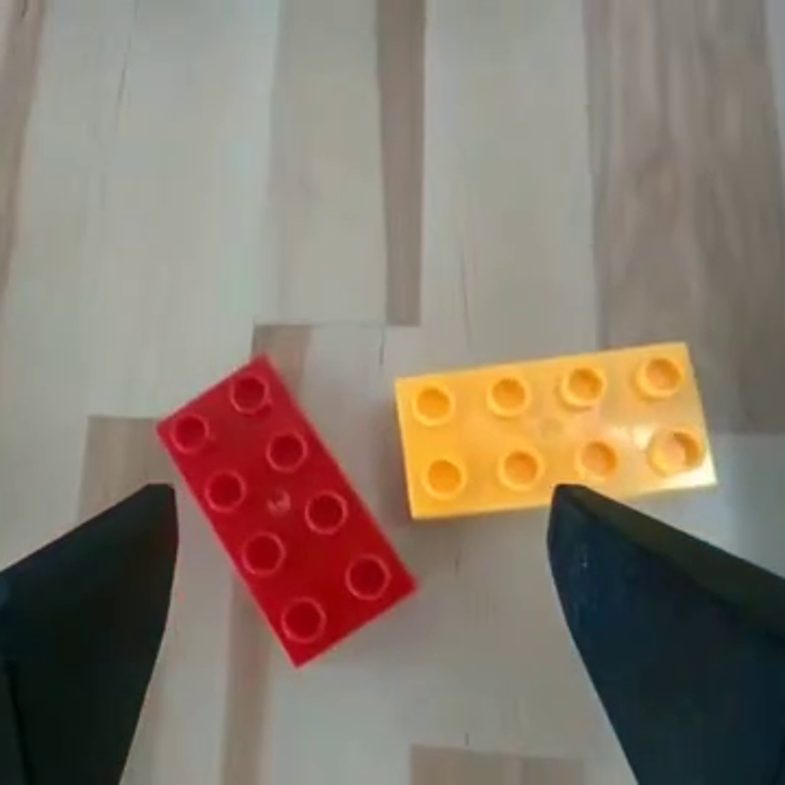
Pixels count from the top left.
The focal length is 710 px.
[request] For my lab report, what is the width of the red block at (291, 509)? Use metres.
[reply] Somewhere near 0.029 metres.
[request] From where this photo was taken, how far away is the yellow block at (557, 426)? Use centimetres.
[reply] Roughly 14.4 centimetres.
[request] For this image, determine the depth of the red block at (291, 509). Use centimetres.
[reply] Roughly 14.8 centimetres.
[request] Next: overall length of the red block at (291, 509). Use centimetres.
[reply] I make the red block at (291, 509) about 5.9 centimetres.
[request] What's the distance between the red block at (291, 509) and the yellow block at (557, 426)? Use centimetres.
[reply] 5.8 centimetres or so.
